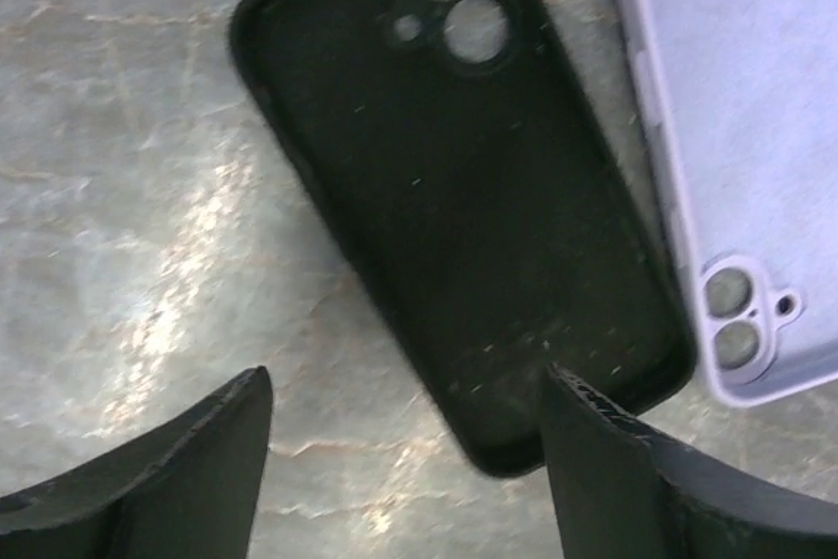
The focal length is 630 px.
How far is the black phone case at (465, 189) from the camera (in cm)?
17.4
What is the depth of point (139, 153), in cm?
16.9
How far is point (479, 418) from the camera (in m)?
0.19
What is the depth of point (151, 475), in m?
0.09
